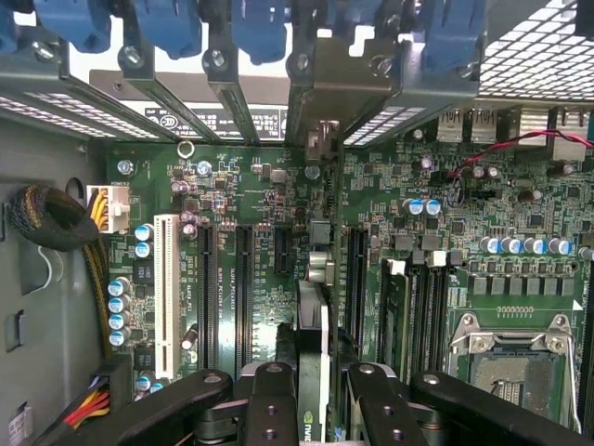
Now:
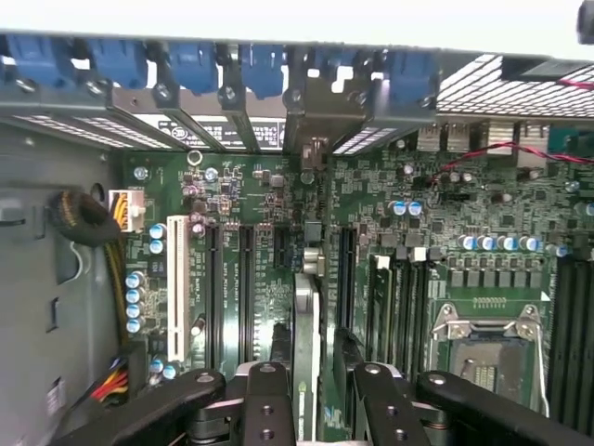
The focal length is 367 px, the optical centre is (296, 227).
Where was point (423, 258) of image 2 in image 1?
[443, 263]
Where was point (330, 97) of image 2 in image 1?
[347, 63]
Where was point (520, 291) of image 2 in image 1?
[549, 299]
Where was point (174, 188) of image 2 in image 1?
[163, 183]
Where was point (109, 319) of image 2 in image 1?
[90, 330]
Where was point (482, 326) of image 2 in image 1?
[507, 338]
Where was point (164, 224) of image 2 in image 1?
[151, 224]
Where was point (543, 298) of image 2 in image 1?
[575, 307]
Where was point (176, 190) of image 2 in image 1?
[165, 185]
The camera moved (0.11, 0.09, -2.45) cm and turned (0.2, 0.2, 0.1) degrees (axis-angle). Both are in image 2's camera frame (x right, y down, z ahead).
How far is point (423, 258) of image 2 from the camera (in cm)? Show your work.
In image 1: (443, 263)
Lens distortion: small
With the camera's turn undone = (443, 263) rotated by (-0.2, -0.2, -0.1) degrees = (442, 264)
Disparity in x = 442 - 423 = 19 px
Pixels from centre = 442 - 296 = 146 px
Depth = (focal length * move right - pixels from centre * move ahead) / disparity = (367 * 0.11 - 146 * (-2.45)) / 19 = (40.37 - (-357.7)) / 19 = 398.07 / 19 = 21.0 cm
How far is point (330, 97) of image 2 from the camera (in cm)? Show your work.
In image 1: (347, 63)
Lens distortion: small
With the camera's turn undone = (347, 63) rotated by (-0.2, -0.2, -0.1) degrees = (345, 65)
Disparity in y = 65 - 97 = -32 px
Pixels from centre = 65 - 227 = -162 px
Depth = (focal length * move down - pixels from centre * move ahead) / disparity = (367 * 0.09 - (-162) * (-2.45)) / (-32) = (33.03 - 396.9) / (-32) = -363.87 / (-32) = 11.4 cm
